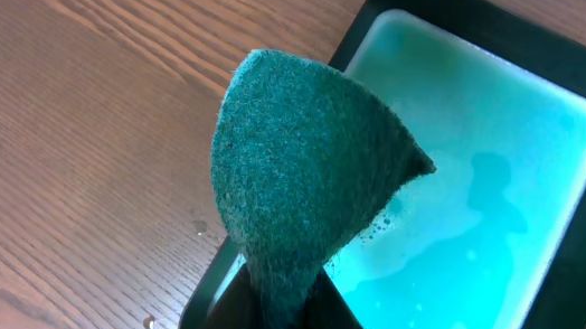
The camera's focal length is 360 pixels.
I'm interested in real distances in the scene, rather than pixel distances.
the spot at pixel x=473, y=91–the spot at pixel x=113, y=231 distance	26.3 centimetres
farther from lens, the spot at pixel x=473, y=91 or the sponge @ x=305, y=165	The spot at pixel x=473, y=91
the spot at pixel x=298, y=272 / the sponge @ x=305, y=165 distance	2.1 centimetres
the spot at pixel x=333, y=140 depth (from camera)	7.6 centimetres
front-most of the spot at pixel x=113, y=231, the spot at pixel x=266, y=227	The spot at pixel x=266, y=227
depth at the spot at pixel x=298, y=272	7.1 centimetres
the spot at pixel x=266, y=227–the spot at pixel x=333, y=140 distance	2.3 centimetres
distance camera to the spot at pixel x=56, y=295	24.0 centimetres
